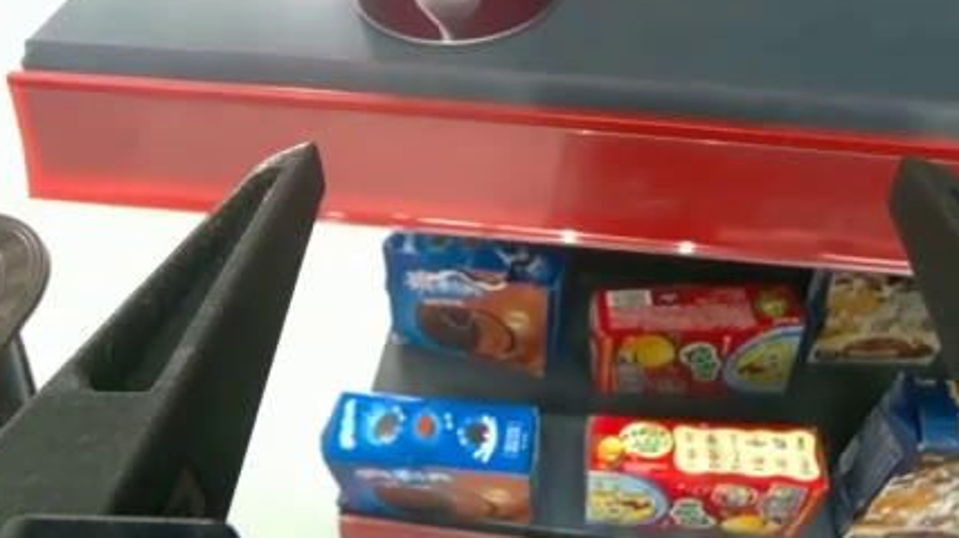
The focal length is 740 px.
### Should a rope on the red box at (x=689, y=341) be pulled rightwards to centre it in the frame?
No.

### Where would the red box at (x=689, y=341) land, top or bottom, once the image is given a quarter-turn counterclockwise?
Top.

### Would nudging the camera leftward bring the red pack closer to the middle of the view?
No.

